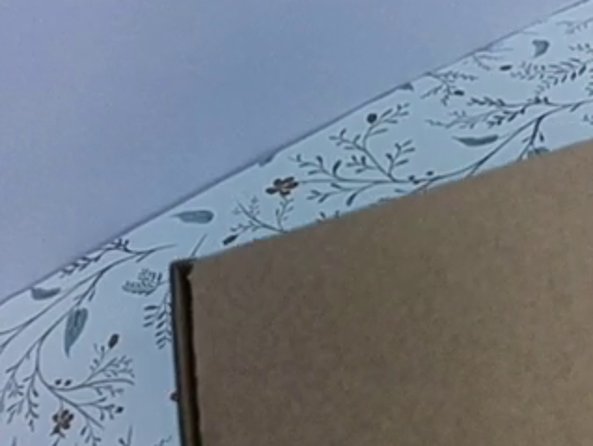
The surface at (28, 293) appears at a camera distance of 38.0 cm.
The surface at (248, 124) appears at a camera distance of 40.2 cm.
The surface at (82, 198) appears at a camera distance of 37.6 cm.
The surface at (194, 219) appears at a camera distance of 38.7 cm.
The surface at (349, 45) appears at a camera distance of 40.1 cm.
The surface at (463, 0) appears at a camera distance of 41.9 cm.
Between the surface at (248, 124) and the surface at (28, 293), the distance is 17.8 cm.
